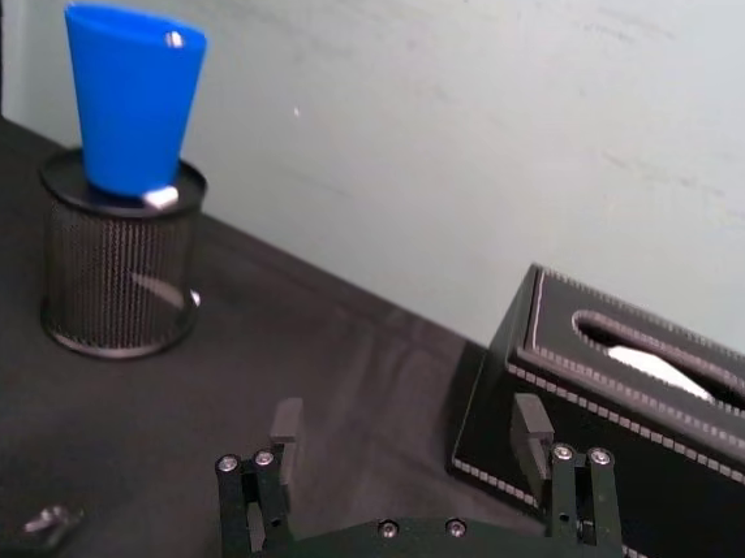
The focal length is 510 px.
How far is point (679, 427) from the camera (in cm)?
23.8
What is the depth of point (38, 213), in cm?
39.8
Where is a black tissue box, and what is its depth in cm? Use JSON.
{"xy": [633, 415], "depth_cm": 24.3}
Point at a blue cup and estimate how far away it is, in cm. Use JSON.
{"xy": [133, 98], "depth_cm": 23.2}
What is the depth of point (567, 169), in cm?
64.4
